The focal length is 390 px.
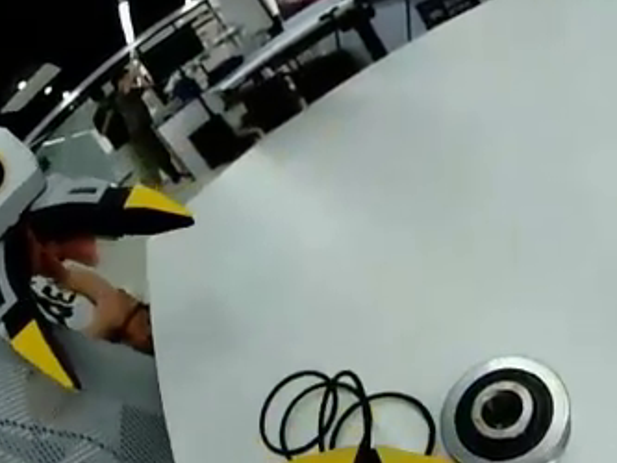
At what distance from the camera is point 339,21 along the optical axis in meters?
0.594

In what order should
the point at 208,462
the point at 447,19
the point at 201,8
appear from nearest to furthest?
the point at 208,462
the point at 447,19
the point at 201,8

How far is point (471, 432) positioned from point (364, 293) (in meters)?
0.109

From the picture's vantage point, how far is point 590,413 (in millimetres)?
94

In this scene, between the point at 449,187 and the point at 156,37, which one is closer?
the point at 449,187

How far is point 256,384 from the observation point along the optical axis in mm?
196

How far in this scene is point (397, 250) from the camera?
0.215m

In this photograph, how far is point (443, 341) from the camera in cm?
15.3

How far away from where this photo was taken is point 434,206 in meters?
0.227

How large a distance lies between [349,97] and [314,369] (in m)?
0.414

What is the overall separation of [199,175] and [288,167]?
3214 mm

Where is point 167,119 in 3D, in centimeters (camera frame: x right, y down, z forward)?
(-125.9, -98.2, 320.9)

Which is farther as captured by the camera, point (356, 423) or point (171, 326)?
point (171, 326)

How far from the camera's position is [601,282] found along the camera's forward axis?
0.126 meters

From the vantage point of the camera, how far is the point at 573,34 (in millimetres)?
322

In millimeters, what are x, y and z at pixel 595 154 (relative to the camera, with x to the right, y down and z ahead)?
(163, -48, 179)

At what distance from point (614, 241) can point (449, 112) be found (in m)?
0.212
